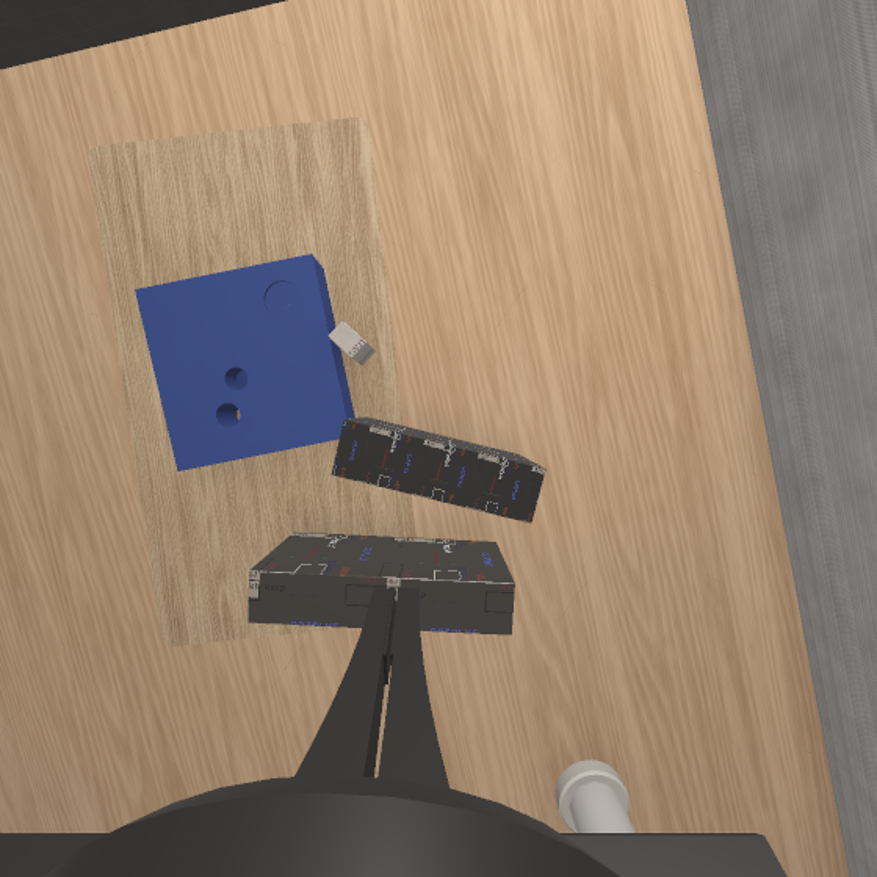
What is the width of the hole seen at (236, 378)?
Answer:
about 2.6 centimeters
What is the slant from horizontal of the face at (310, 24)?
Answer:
about 0 deg
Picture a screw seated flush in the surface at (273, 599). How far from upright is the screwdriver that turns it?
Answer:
about 0 deg
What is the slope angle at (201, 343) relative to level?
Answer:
about 0 deg
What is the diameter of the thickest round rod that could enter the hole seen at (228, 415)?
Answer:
about 2.7 centimeters
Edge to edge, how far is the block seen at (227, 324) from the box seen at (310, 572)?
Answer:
about 10.4 centimeters
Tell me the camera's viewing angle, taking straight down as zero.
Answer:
about 4 deg
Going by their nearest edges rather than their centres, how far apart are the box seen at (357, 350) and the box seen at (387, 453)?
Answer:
about 6.3 centimeters
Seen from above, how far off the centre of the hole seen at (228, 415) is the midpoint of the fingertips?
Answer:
about 22.6 centimeters
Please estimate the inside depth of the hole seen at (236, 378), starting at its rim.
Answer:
about 2.9 centimeters
